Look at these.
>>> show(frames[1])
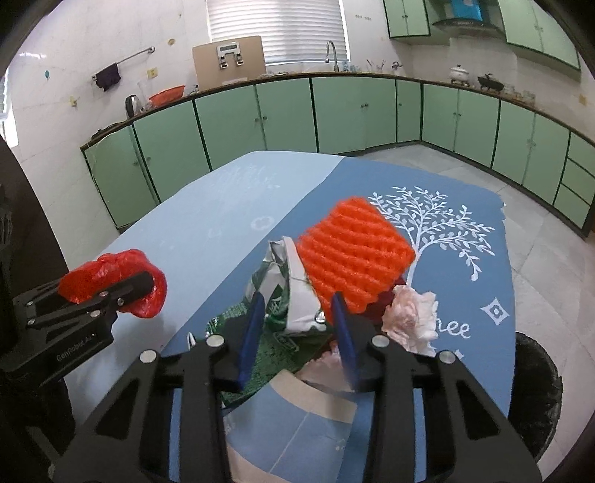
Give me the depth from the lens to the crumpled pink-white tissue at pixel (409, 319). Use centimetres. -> 12
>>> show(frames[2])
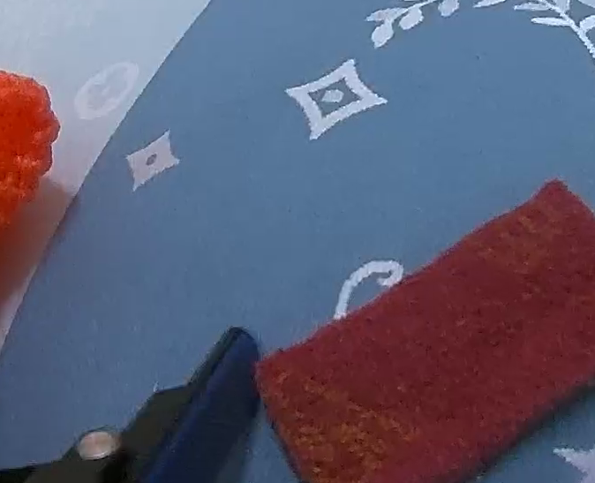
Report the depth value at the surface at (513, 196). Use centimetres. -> 13
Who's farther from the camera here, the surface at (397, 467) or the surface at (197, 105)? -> surface at (197, 105)
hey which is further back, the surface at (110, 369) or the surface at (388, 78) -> surface at (388, 78)
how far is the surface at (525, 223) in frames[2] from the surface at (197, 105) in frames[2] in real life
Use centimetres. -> 12
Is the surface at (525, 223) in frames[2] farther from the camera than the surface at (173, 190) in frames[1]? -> no
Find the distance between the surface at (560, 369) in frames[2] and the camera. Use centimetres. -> 9
